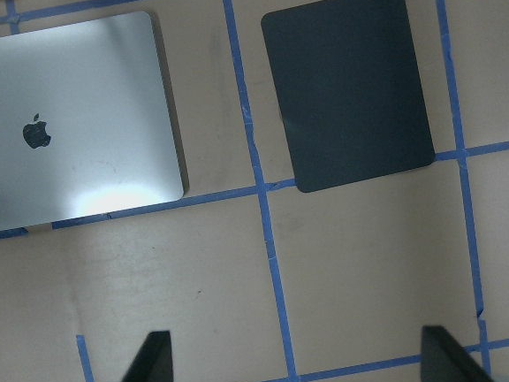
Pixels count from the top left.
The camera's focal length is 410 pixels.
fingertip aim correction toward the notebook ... left 9.4 inches, then up 4.1 inches
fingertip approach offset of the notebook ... 12.7 inches
